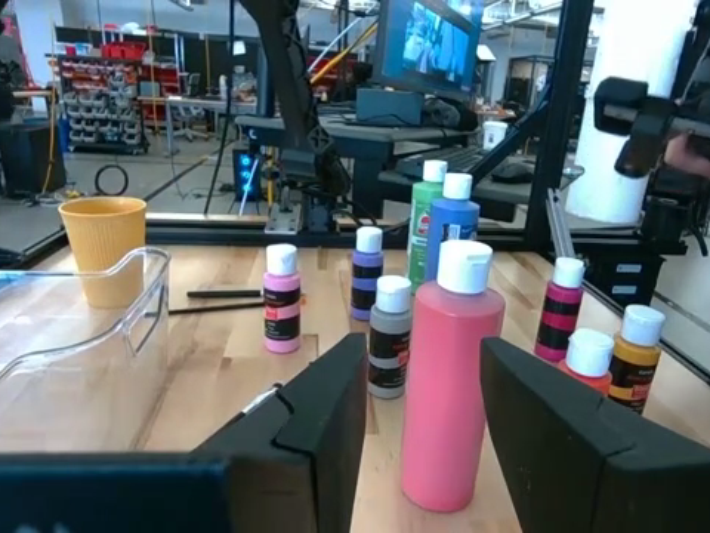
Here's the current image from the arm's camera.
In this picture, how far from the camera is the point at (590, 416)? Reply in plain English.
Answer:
From the lens, the point at (590, 416) is about 0.066 m away.
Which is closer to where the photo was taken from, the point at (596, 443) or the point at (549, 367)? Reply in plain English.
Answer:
Comparing the point at (596, 443) with the point at (549, 367), the nearer to the camera is the point at (596, 443).
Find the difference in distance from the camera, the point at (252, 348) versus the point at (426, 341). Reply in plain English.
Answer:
With the point at (426, 341) set to zero depth, the point at (252, 348) sits at 0.210 m.
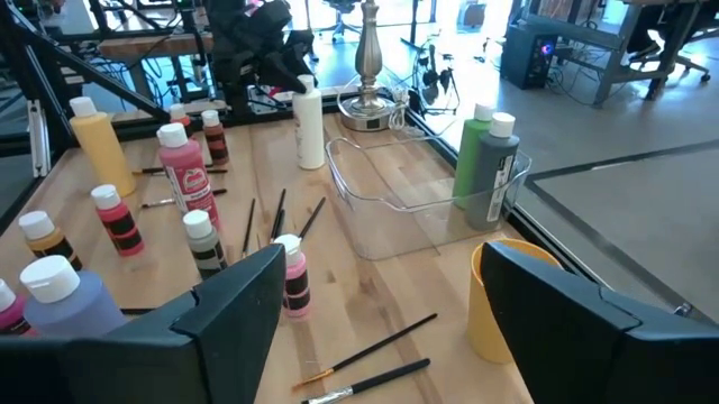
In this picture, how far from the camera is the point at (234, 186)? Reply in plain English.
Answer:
From the lens, the point at (234, 186) is about 0.631 m away.
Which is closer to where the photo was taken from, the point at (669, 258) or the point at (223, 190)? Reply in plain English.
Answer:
Comparing the point at (669, 258) with the point at (223, 190), the nearer to the camera is the point at (223, 190).
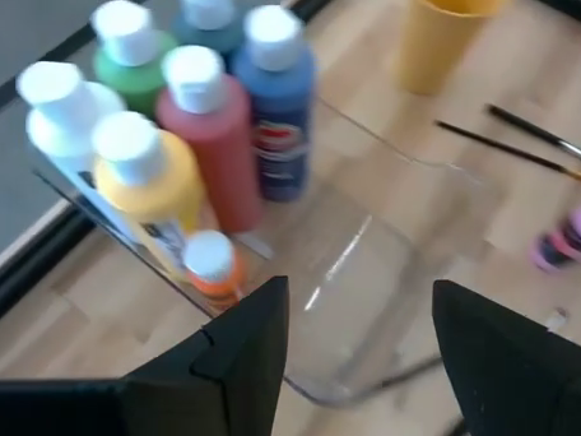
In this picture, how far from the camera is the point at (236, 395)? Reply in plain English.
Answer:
From the lens, the point at (236, 395) is about 0.065 m away.
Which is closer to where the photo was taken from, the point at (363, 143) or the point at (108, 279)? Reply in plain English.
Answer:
Comparing the point at (363, 143) with the point at (108, 279), the nearer to the camera is the point at (108, 279).
